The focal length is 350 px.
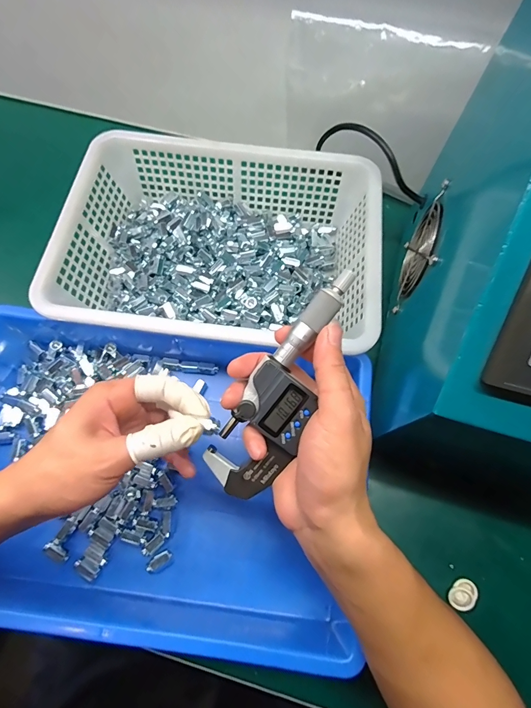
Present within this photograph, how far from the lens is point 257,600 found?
0.30m

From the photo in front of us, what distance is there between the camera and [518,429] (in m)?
0.20

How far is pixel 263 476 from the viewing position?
236 mm

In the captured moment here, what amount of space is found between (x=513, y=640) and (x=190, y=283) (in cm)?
45.7

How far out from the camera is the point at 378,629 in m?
0.20

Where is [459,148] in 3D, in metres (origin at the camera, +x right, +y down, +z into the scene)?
(0.181, -0.191, 0.323)

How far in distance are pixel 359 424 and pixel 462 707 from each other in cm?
17.4

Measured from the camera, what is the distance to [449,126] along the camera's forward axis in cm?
32.0

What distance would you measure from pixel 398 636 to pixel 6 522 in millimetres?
234

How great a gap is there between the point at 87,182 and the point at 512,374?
0.41 meters

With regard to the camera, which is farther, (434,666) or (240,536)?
(240,536)

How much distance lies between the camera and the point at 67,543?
30.8 cm

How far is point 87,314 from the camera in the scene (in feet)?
1.00

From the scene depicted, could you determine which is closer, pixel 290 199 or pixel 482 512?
pixel 482 512

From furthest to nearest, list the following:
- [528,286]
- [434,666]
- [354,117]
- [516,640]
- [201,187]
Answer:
[201,187] > [354,117] > [516,640] > [434,666] > [528,286]

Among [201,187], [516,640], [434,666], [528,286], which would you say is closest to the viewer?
[528,286]

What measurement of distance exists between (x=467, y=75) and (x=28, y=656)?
759 mm

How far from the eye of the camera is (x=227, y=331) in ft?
1.01

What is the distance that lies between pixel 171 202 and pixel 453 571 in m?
0.49

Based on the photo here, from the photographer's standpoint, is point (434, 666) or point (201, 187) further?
point (201, 187)

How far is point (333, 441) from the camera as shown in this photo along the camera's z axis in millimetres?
187

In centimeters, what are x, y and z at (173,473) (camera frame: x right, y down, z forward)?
(-8.9, 11.5, 33.1)

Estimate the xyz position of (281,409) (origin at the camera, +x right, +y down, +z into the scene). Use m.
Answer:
(0.010, 0.036, 0.224)
